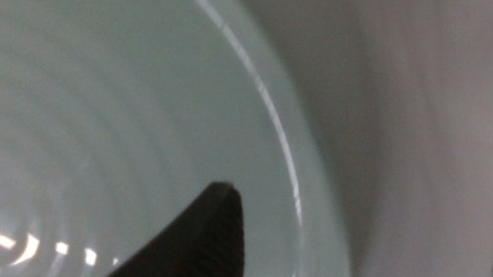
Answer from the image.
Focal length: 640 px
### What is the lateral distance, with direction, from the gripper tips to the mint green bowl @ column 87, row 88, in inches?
left by 2.5

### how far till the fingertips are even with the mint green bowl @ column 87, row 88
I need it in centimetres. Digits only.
3.6

